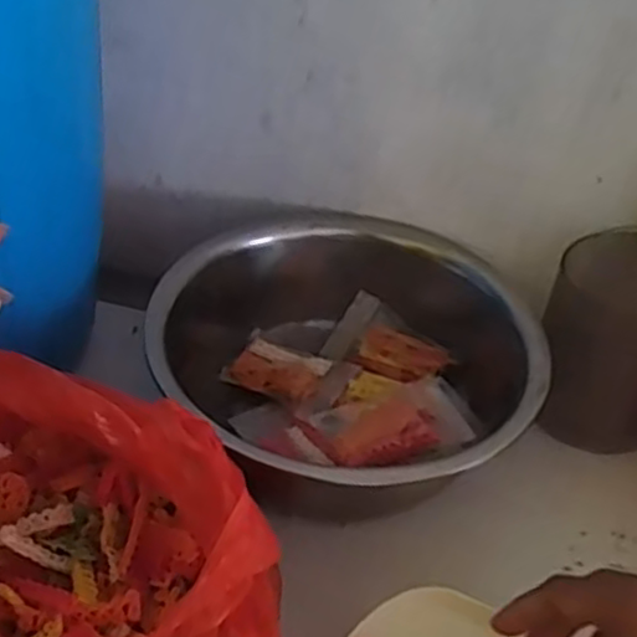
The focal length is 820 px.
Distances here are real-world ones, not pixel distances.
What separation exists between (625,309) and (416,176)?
16.7cm

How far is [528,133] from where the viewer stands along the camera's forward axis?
1.942ft

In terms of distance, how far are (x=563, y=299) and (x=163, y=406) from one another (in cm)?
29.1

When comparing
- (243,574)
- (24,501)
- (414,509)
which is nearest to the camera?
(243,574)

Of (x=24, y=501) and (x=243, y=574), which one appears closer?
(x=243, y=574)

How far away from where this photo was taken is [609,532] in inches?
21.96

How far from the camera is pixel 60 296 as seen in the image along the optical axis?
549 mm

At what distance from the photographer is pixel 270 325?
63.1cm

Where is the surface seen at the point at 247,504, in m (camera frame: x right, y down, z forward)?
(-0.037, 0.095, 0.408)

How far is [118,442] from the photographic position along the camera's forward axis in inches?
16.95

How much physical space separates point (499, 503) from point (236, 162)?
1.032 feet

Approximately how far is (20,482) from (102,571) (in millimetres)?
81

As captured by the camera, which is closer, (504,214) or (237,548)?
(237,548)

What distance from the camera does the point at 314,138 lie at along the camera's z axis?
616mm

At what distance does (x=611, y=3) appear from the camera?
53.5 centimetres

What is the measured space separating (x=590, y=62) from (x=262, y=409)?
29.9 centimetres

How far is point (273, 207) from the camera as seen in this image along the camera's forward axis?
25.91 inches

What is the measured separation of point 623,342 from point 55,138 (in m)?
0.395

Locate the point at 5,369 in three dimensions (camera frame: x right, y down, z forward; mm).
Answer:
(-180, 28, 448)

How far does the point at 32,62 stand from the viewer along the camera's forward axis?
450 mm

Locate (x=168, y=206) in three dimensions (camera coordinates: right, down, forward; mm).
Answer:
(-126, -90, 680)

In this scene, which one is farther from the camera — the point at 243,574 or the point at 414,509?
the point at 414,509

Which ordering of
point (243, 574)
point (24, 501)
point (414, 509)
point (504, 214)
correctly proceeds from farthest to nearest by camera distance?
point (504, 214), point (414, 509), point (24, 501), point (243, 574)
